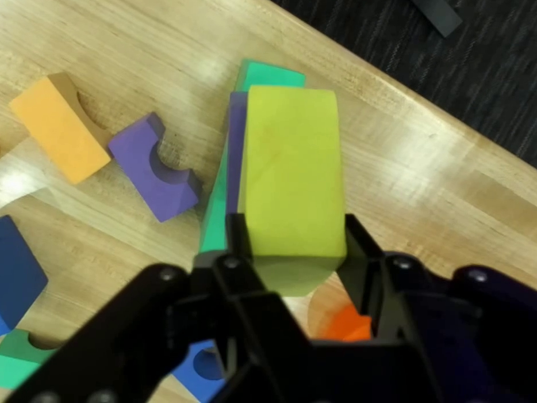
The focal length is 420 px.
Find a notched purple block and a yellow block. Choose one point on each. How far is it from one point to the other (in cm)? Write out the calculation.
Notched purple block: pixel (155, 178), depth ~ 32.3 cm
Yellow block: pixel (293, 167), depth ~ 16.3 cm
Difference in the image plane ~ 7.7 cm
Depth difference = 32.3 - 16.3 = 16.0 cm
Total distance = sqrt(difference in the image plane**2 + depth difference**2) = sqrt(7.7**2 + 16.0**2) = 17.8 cm
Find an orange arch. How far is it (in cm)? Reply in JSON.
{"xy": [60, 129], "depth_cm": 31.2}
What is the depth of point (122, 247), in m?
0.39
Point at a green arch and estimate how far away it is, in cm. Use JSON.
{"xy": [215, 213], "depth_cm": 29.0}
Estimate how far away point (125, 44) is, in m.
0.33
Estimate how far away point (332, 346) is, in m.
0.09
